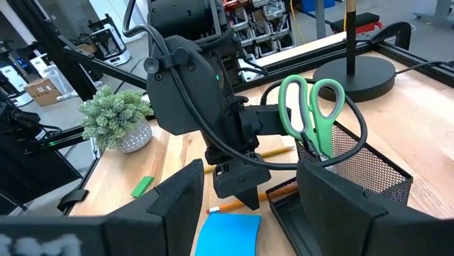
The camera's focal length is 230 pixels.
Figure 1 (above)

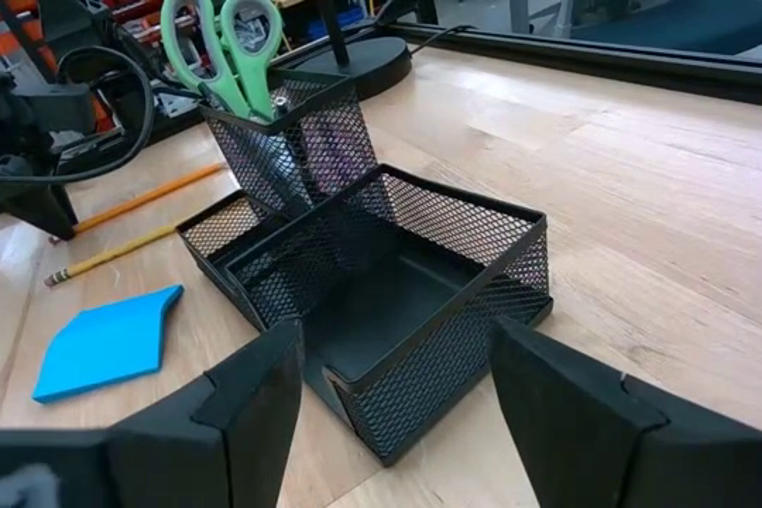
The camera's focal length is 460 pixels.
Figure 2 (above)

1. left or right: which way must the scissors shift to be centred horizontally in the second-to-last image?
Left.
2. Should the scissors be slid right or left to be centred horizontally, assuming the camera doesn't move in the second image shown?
Right.
